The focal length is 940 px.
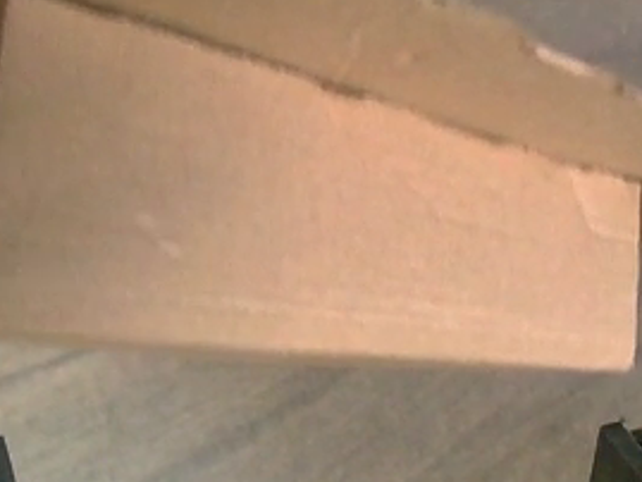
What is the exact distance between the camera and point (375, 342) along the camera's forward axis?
17.7 centimetres

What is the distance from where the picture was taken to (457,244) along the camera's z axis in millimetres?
193

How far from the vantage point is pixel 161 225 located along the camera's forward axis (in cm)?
14.5

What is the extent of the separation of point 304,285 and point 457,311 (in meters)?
0.042

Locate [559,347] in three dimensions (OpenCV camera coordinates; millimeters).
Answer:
(54, 24, 217)

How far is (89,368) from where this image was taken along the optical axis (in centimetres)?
24.5

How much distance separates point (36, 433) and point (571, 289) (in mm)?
134

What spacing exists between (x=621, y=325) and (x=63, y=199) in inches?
6.04

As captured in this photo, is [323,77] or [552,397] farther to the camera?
[552,397]

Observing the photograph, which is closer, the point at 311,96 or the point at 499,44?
the point at 499,44

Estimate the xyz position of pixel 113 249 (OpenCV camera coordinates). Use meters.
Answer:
(-0.031, 0.001, 0.139)

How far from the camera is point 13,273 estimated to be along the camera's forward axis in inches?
5.06

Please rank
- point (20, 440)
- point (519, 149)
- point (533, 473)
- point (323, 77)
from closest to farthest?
1. point (323, 77)
2. point (519, 149)
3. point (20, 440)
4. point (533, 473)

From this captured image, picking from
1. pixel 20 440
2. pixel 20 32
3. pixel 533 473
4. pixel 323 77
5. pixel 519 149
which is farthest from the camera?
pixel 533 473

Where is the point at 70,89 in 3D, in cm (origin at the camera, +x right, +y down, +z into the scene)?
(-3.7, -2.2, 13.4)

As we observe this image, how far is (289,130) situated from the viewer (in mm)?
163

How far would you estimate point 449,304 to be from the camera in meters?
0.191

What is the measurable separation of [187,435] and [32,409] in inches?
1.88

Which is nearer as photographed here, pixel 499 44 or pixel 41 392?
pixel 499 44

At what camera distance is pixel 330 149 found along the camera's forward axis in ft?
0.557

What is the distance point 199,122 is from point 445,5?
0.044m

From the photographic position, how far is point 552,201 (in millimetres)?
217
